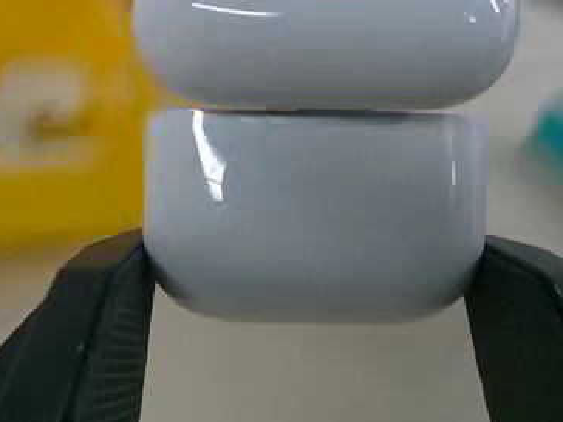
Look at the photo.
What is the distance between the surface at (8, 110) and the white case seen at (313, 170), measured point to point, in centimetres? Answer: My estimate is 26.0 centimetres.
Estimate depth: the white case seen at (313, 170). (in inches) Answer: The camera is 3.4 inches from the white case seen at (313, 170).
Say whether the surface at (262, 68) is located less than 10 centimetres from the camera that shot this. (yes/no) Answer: Yes
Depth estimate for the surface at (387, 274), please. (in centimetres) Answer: 8.6 centimetres or so.
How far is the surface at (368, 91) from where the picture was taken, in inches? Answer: 3.3 inches from the camera.
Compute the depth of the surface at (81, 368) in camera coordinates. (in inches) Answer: Roughly 2.5 inches from the viewpoint.
